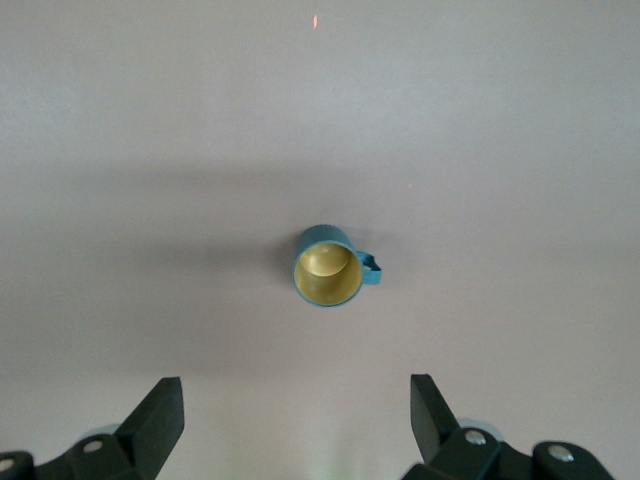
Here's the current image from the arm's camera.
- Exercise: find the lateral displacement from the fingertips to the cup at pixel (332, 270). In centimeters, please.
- 2.8 centimeters right to line up with the cup at pixel (332, 270).
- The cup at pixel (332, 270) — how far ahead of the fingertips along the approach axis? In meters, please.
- Roughly 0.369 meters ahead of the tips.
